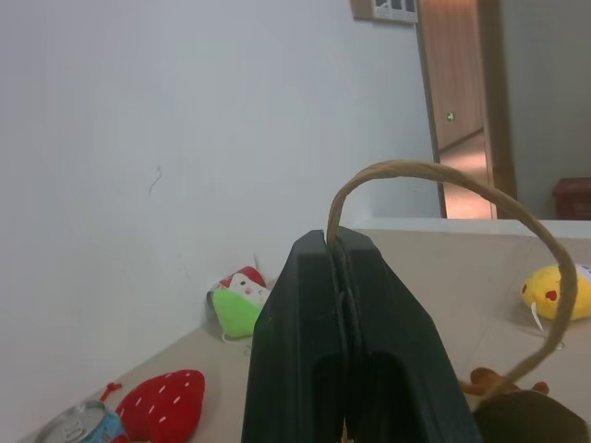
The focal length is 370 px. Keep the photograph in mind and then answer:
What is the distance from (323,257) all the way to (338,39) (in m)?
0.894

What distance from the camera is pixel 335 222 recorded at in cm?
8.9

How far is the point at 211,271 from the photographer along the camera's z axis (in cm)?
60.7

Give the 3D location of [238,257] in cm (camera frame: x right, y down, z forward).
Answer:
(-9.9, 6.0, 64.7)

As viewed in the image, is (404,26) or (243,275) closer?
(243,275)

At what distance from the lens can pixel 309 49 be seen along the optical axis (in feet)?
2.611

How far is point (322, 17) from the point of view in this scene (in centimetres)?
81.9

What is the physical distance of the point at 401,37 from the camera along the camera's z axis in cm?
105.2

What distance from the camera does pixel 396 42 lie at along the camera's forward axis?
3.392 feet

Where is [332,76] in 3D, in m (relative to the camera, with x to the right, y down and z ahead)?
(0.086, -0.337, 0.838)

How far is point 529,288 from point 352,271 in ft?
1.413

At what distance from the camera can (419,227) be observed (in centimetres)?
81.7

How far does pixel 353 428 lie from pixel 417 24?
50.90 inches

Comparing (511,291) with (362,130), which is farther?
(362,130)

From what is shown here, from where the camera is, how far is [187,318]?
1.886 feet

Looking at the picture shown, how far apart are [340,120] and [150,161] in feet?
1.539

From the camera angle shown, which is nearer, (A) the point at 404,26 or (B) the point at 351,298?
(B) the point at 351,298
